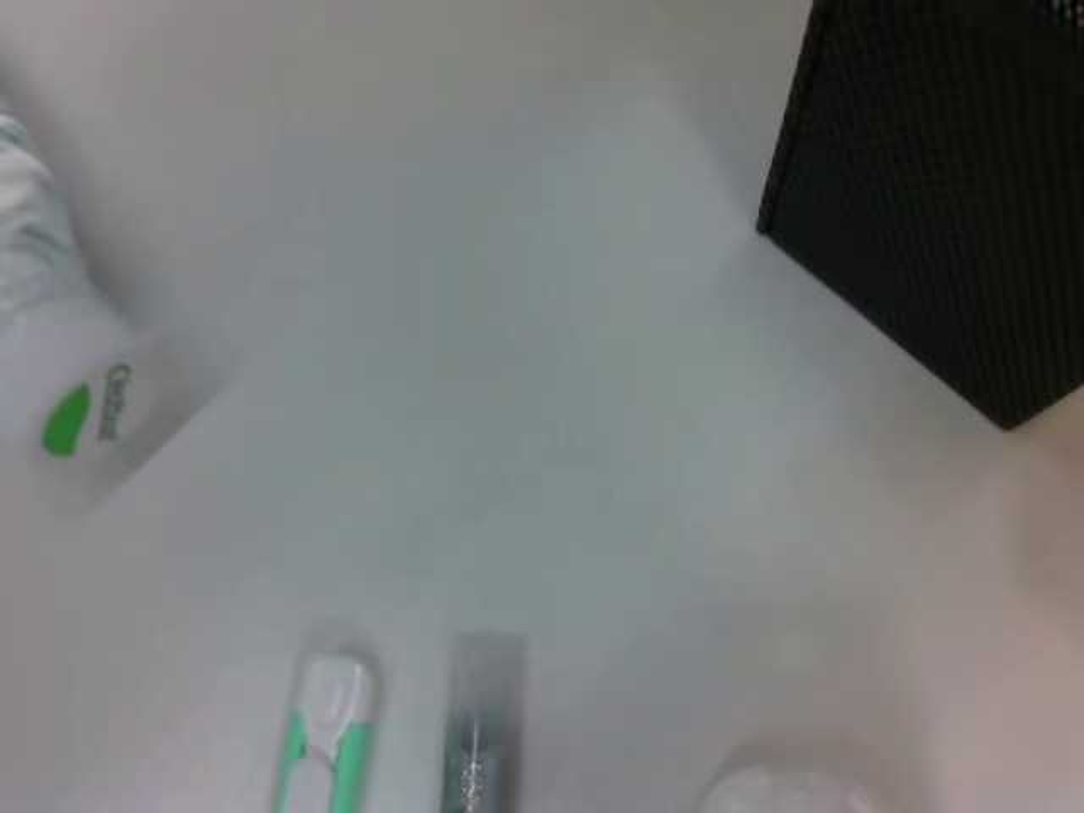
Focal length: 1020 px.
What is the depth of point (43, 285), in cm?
20.2
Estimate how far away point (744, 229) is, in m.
0.236
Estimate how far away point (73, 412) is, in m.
0.198
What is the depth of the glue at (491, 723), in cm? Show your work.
Actual size ≈ 1.6 cm
Endpoints: (446, 721), (522, 725)
Size in pixels = √((522 - 446)² + (725 - 721)²) = 76 px
Depth = focal length × actual size / size in pixels = 1020 × 1.6 / 76 = 21.5 cm
